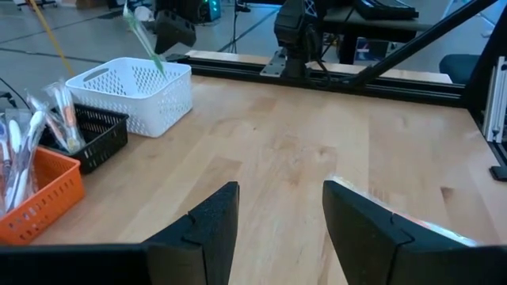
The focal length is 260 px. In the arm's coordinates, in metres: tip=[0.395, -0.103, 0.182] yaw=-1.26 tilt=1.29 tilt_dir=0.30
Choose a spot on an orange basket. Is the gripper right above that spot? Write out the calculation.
Orange basket: at (25, 222)
Going straight down, the gripper lands: below the image
Gap right in the image ≈ -0.266 m
Gap up in the image ≈ 0.102 m
Image right, in the arm's axes = (cos(yaw), sin(yaw)) = (cos(-1.26), sin(-1.26)) = (0.306, -0.952)
Image up, in the arm's axes = (-sin(yaw), cos(yaw)) = (0.952, 0.306)
Move = gap right · image right + gap up · image up = -0.266 · (0.306, -0.952) + 0.102 · (0.952, 0.306) = (0.016, 0.284) m
Target = tip + move = (0.395, -0.103) + (0.016, 0.284) = (0.411, 0.181) m
Distance to move = √(0.016² + 0.284²) = 0.284 m
Lined up (within 0.02 m)? 0.284 ≥ 0.02, so no
